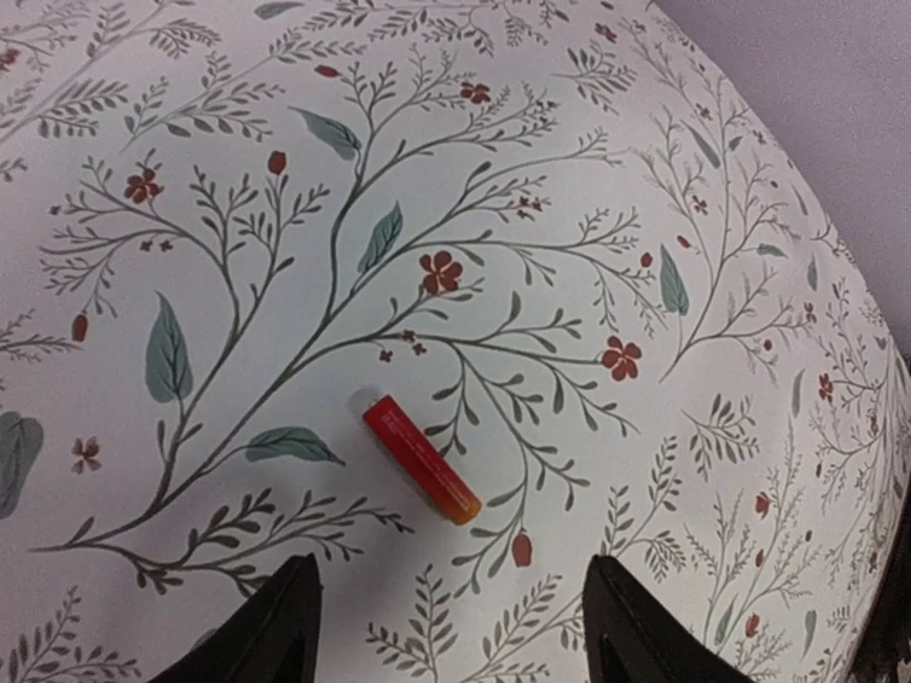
Would the gripper have to move left or right to meet the floral table cloth seen at (514, 214)? Tell me briefly.
To reach the floral table cloth seen at (514, 214), the hand has to go right.

Is the gripper pointing at the orange-red battery seen at (387, 420) tightly enough, meaning within 50 mm?
Yes.

How far away along the pointing direction is the orange-red battery seen at (387, 420) from the gripper fingertips in millimetres? Tell me briefly.
The axial distance from the jaws to the orange-red battery seen at (387, 420) is 47 mm.

